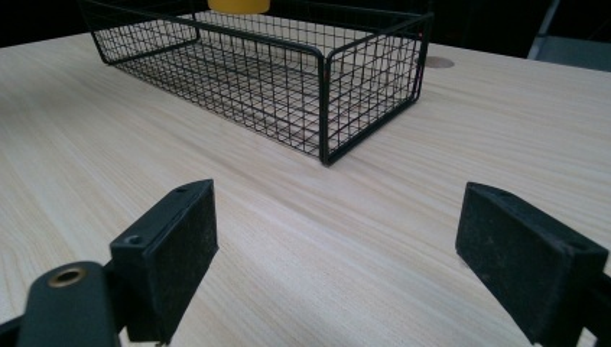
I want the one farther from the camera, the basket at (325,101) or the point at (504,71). The point at (504,71), I'd say.
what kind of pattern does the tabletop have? pale wood grain
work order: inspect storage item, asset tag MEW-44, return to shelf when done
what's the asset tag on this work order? the asset tag is MEW-44.
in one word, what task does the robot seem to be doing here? unclear
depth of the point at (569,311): Somewhere near 6.2 centimetres.
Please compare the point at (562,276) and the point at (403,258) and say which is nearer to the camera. It looks like the point at (562,276) is nearer.
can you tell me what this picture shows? a black wire mesh basket sits on a light wooden table, with a yellow object partly visible at the top and two dark gripper fingers in the foreground.
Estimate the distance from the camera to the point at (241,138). 25.4 centimetres from the camera.
